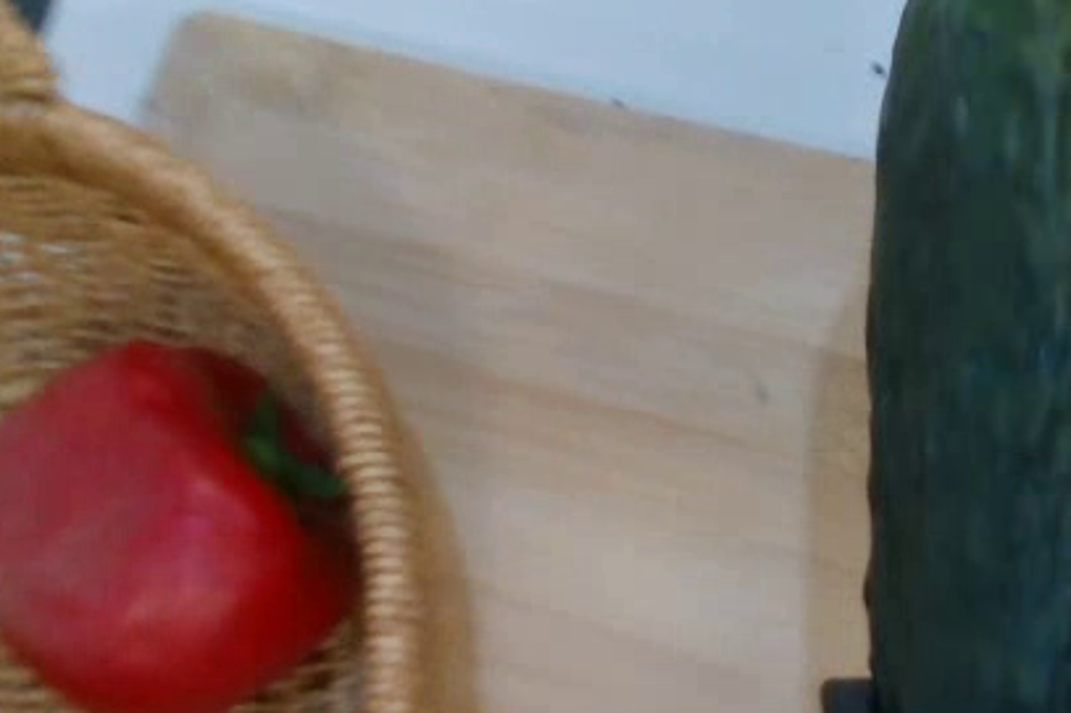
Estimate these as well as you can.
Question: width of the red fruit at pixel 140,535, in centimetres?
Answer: Best guess: 6.8 centimetres.

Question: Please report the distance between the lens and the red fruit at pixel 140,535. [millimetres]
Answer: Estimated at 296 millimetres.

